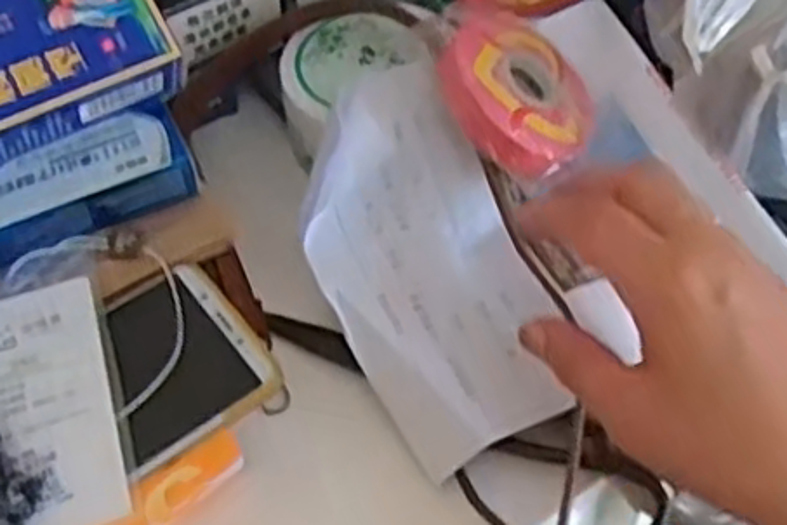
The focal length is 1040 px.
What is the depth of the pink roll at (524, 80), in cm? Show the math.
Endpoints: (448, 14), (570, 164)
Real size ~ 9.1 cm
Apparent size = sqrt((570 - 448)**2 + (164 - 14)**2) = 193 px
Distance = focal length * real size / apparent size = 1040 * 9.1 / 193 = 49.0 cm
